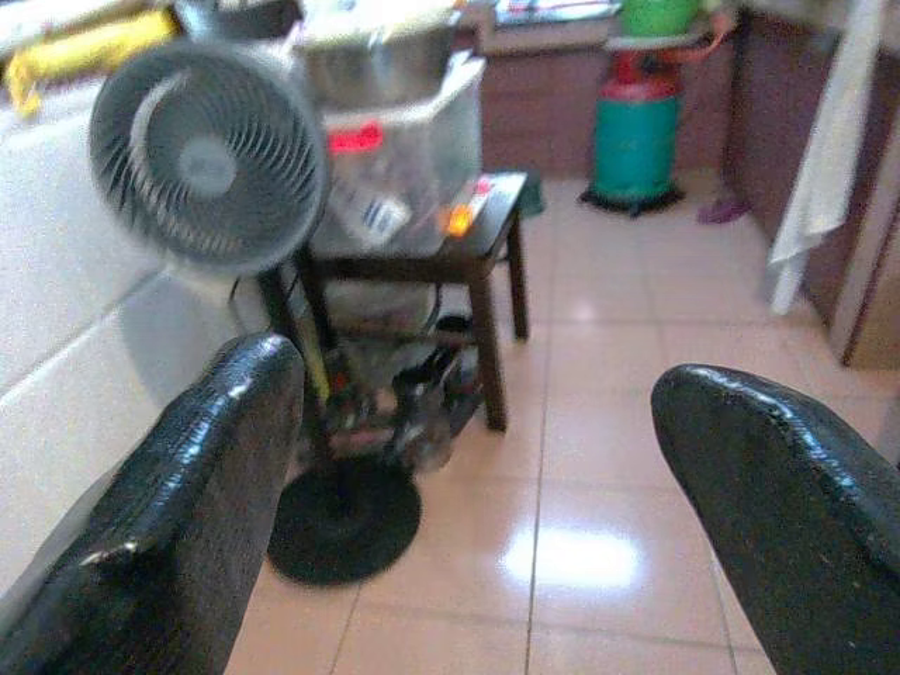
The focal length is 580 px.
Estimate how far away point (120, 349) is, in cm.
78.9
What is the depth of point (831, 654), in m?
0.06
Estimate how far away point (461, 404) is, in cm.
116.9
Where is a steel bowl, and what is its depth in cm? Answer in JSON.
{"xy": [401, 69], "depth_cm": 86.4}
